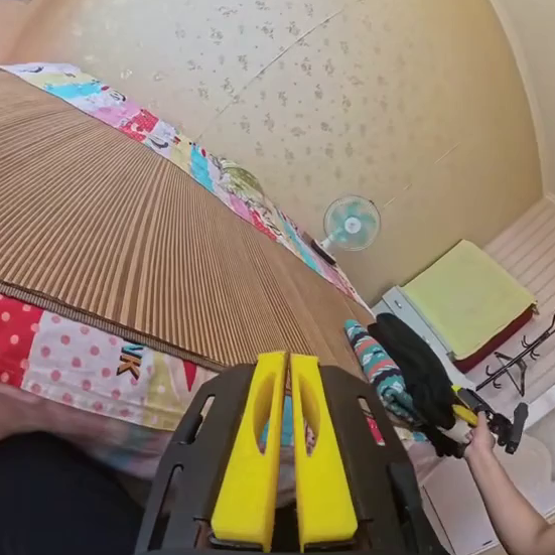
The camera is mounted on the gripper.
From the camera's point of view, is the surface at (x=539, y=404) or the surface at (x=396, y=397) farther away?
the surface at (x=539, y=404)

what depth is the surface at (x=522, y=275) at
about 9.2ft

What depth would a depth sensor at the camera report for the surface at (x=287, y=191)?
about 8.0ft

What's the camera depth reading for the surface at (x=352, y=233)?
about 7.9ft

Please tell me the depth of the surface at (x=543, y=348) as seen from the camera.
about 7.3ft

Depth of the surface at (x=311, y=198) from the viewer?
about 8.3ft

